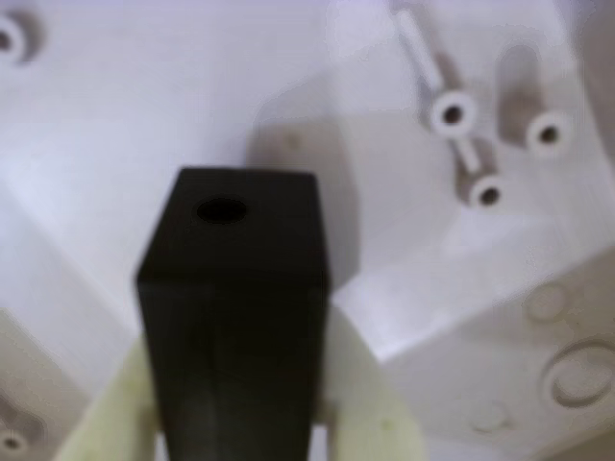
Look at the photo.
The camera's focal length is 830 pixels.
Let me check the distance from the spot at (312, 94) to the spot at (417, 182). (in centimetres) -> 1.6 cm
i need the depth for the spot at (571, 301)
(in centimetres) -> 10.3 cm
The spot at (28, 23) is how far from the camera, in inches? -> 3.4 in
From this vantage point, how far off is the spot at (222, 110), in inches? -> 3.6 in
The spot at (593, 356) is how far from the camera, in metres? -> 0.106 m
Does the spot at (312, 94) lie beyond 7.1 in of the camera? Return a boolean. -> False
